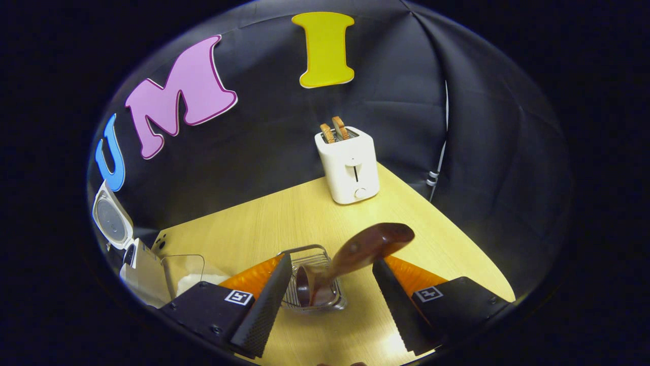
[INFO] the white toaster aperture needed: 113 millimetres
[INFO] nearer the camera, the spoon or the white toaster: The spoon
